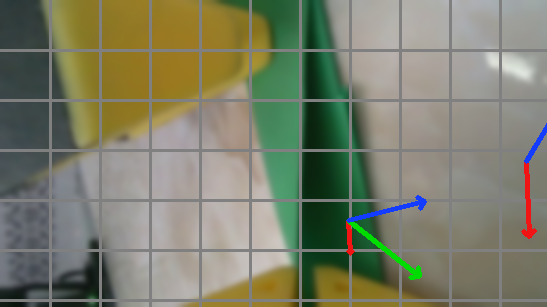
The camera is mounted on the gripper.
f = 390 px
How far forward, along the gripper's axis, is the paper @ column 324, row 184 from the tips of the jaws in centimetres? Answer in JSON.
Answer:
{"estimate_cm": 1.6}
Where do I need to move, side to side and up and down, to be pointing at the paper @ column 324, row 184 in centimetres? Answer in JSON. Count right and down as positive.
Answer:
{"right_cm": 0.5, "down_cm": -1.8}
